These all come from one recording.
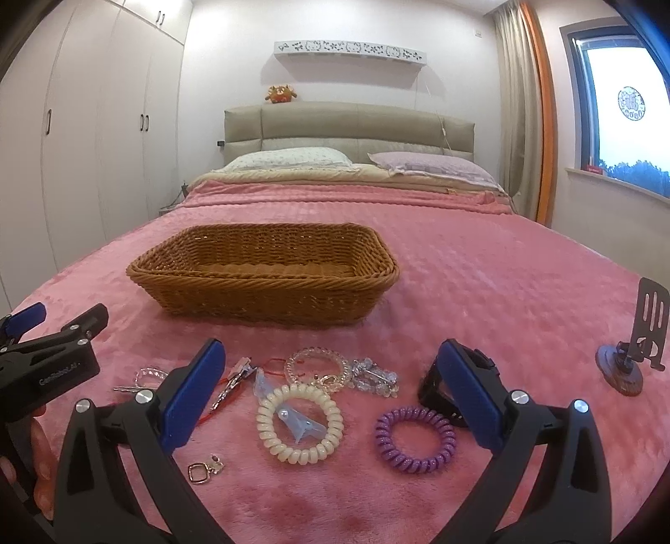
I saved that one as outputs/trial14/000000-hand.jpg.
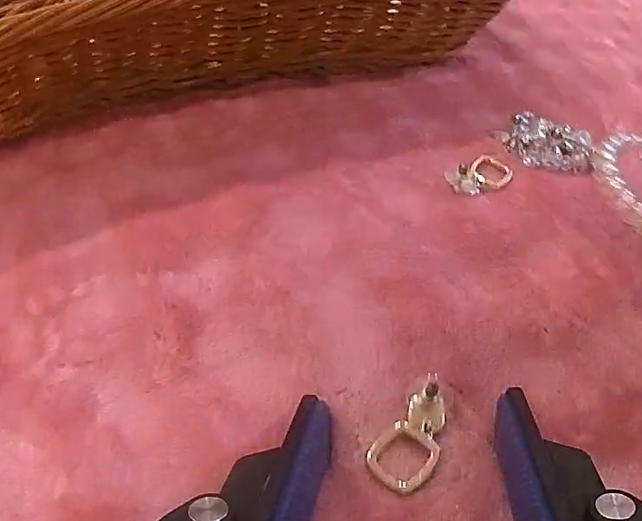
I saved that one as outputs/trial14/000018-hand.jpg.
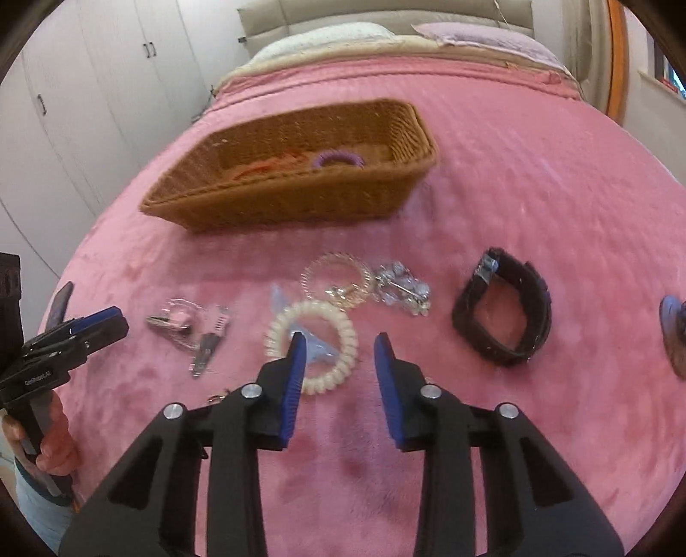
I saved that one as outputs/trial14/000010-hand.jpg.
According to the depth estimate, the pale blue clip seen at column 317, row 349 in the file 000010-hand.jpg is 15 cm from the camera.
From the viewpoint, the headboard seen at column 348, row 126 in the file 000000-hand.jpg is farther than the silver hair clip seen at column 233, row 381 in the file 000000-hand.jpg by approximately 138 cm.
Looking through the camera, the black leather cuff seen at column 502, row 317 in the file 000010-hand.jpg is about 15 cm away.
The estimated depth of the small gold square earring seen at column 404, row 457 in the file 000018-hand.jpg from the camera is 12 cm.
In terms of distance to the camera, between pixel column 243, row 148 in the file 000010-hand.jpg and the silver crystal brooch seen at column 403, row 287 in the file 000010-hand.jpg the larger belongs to pixel column 243, row 148 in the file 000010-hand.jpg.
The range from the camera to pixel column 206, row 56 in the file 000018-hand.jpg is 19 cm.
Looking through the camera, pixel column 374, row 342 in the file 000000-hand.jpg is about 23 cm away.
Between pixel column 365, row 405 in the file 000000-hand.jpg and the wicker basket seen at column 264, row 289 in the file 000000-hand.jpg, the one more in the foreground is pixel column 365, row 405 in the file 000000-hand.jpg.
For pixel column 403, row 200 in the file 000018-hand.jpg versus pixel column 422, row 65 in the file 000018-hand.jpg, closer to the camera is pixel column 403, row 200 in the file 000018-hand.jpg.
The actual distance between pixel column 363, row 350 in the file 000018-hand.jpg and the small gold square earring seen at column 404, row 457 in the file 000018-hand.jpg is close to 3 cm.
